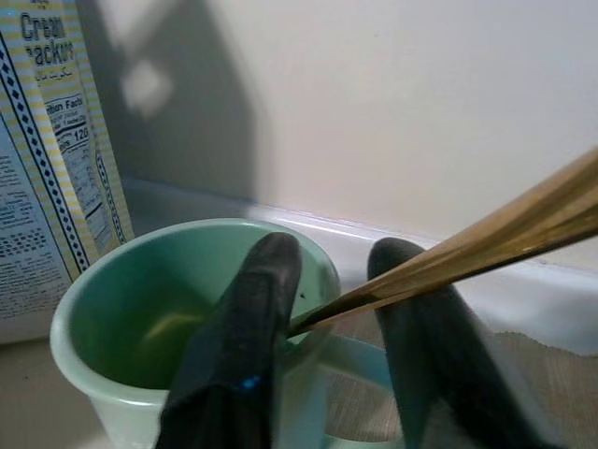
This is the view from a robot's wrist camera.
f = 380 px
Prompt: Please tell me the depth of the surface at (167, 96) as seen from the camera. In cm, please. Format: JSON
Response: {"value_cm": 24.4}

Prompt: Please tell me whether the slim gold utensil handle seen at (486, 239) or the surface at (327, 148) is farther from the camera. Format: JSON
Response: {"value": "surface at (327, 148)"}

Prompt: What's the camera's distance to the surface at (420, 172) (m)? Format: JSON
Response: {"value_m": 0.207}

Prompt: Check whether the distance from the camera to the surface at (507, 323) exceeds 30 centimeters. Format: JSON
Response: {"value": false}

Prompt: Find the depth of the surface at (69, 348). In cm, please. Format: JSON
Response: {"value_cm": 10.4}

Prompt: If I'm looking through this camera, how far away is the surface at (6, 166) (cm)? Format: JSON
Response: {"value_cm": 14.5}

